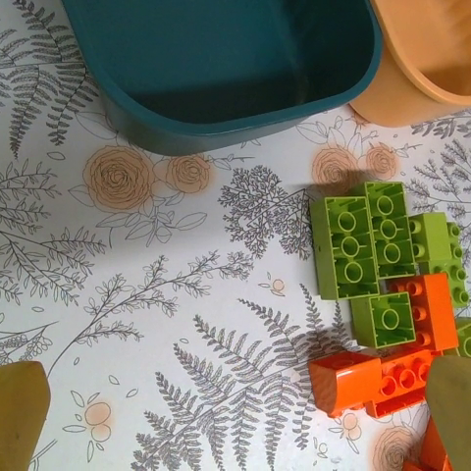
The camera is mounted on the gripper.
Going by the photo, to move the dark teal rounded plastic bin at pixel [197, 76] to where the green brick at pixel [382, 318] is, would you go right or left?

right

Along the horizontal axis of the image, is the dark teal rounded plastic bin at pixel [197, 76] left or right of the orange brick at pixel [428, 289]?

left

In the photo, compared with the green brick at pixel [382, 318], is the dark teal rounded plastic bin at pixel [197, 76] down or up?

up

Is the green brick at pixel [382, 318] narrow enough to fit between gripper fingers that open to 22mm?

No.

